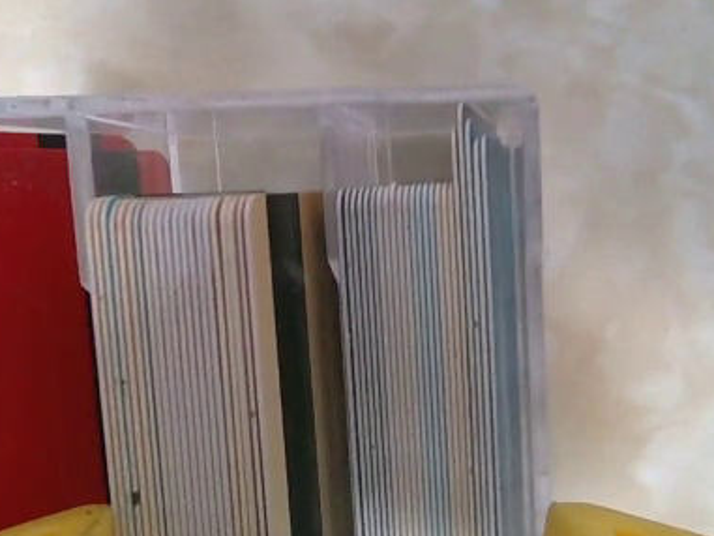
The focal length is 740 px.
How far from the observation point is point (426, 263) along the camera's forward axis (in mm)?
93

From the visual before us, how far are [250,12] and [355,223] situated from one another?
0.247ft

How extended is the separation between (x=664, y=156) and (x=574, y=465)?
73mm

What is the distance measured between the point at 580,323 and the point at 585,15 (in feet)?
0.22

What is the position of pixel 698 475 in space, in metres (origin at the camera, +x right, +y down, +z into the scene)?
(0.080, 0.049, 0.176)

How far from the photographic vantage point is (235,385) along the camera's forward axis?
0.09 metres

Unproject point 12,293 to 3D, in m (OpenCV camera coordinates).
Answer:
(-0.044, 0.003, 0.093)

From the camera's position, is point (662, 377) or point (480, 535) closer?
point (480, 535)

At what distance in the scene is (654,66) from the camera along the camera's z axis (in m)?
0.17

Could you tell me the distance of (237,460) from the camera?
0.09 meters

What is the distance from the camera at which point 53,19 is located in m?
0.14

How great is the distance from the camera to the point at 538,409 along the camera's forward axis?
0.17 meters

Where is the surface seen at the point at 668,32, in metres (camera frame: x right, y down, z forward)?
(0.069, -0.052, 0.165)

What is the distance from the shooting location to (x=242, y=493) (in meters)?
0.09

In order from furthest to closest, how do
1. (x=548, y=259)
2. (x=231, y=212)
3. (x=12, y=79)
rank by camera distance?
(x=548, y=259), (x=12, y=79), (x=231, y=212)

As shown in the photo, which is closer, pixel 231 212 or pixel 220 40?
pixel 231 212

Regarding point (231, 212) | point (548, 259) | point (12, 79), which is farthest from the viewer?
point (548, 259)

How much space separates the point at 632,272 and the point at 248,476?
11.2 centimetres

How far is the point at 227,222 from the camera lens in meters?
0.09

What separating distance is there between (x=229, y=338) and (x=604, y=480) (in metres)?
0.12

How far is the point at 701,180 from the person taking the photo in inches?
6.66

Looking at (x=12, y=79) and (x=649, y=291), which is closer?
(x=12, y=79)

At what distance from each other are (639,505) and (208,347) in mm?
128
